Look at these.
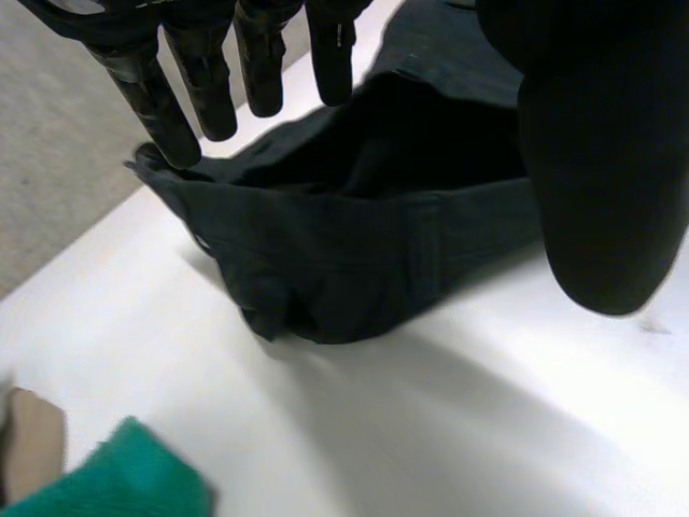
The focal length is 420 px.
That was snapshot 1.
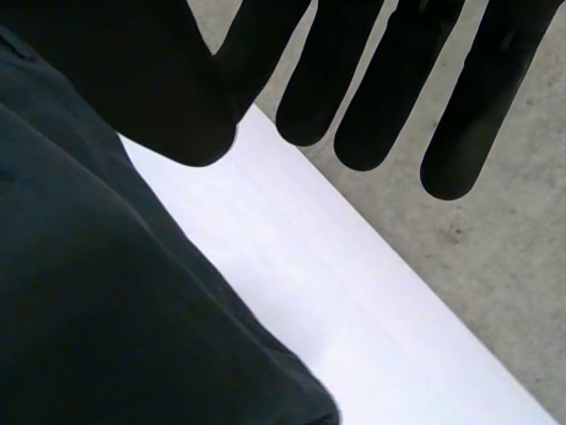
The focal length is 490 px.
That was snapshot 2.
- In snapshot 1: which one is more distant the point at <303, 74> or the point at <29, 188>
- The point at <303, 74>.
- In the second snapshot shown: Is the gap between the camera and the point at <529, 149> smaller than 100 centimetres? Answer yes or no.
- Yes.
